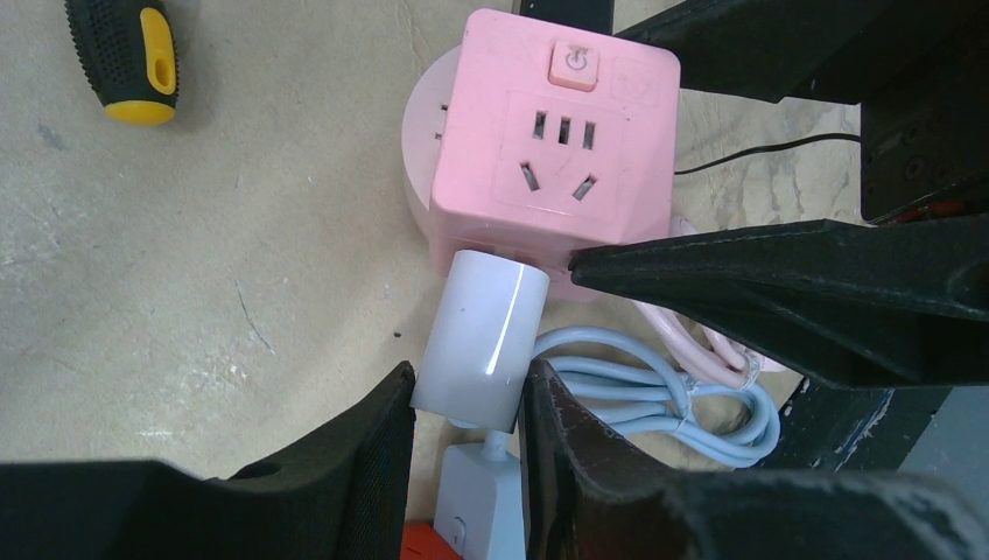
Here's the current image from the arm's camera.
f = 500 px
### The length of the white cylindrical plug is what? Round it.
4 cm

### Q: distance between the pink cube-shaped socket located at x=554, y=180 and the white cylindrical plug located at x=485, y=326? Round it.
4 cm

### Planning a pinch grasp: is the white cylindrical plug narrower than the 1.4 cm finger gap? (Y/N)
N

